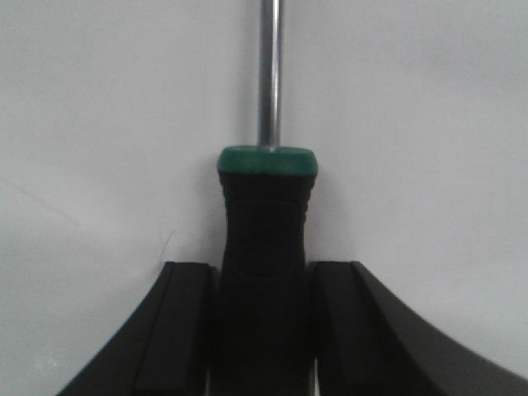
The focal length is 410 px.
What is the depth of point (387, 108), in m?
0.120
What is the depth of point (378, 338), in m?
0.080
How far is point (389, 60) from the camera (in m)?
0.118
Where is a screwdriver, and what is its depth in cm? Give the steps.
Position in the image: (262, 355)
Endpoints: (225, 197), (308, 199)
Apparent size = sqrt((308 - 225)^2 + (199 - 197)^2) = 83 px
Real size ≈ 2.1 cm
Depth = focal length * real size / apparent size = 410 * 2.1 / 83 = 10.4 cm
